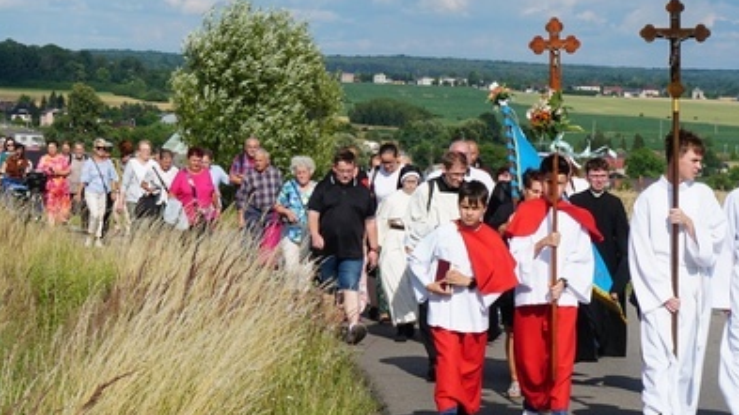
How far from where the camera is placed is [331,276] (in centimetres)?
1898

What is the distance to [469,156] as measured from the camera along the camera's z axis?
18.2 m

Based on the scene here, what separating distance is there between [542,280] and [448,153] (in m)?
4.52

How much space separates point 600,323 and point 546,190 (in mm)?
3947

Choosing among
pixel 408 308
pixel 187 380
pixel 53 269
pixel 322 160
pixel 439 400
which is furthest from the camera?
pixel 322 160

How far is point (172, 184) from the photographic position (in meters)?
23.3

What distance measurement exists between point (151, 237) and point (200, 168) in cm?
577

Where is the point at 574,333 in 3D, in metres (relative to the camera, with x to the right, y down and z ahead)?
(1.37, 0.84, 13.14)

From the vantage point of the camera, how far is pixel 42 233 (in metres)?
19.1

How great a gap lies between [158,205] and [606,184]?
28.3 ft

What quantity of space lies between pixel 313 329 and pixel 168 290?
292 cm

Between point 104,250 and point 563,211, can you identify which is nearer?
point 563,211

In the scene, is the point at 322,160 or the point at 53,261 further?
the point at 322,160

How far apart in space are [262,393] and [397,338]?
883cm

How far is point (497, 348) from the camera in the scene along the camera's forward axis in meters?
19.5

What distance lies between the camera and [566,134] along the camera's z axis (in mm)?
14338

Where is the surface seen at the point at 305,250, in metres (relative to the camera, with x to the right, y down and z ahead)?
(-0.65, 0.44, 19.94)

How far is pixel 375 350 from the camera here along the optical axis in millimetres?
18930

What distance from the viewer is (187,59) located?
247ft

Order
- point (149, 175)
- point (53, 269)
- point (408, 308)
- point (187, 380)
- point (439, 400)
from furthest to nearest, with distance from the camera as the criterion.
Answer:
point (149, 175), point (408, 308), point (53, 269), point (439, 400), point (187, 380)

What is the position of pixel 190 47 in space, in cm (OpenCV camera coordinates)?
(-682, -610, 7472)

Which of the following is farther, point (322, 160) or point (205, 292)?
point (322, 160)

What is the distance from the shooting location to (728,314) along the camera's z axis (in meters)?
13.8
